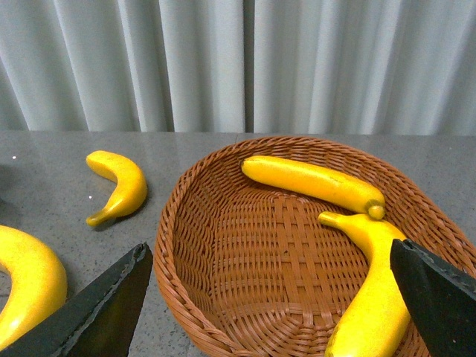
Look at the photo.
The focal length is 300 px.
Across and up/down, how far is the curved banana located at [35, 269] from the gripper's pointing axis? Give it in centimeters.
Move the gripper 18.6 centimeters left and 12.5 centimeters down.

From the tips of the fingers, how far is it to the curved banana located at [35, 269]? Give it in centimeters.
Estimated at 24.8 centimeters.

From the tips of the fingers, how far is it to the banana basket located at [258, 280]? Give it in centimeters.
Estimated at 18.9 centimeters.

